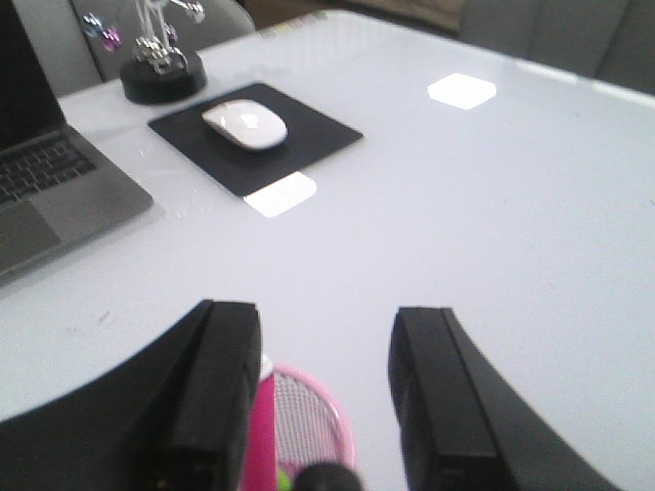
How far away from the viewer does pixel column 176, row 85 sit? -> About 61.7 cm
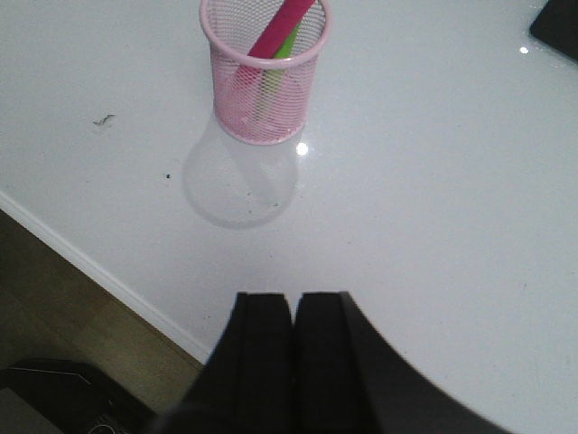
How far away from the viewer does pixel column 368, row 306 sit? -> About 32.5 cm
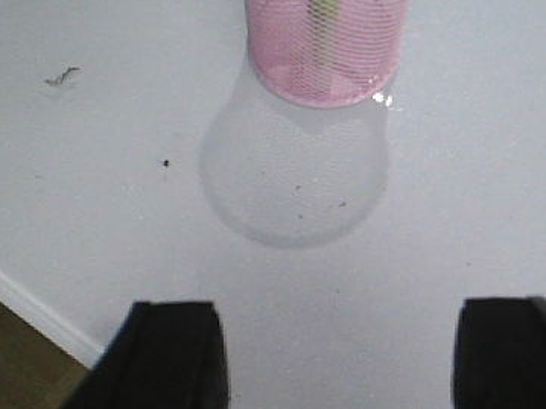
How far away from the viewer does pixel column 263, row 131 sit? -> About 37.4 cm
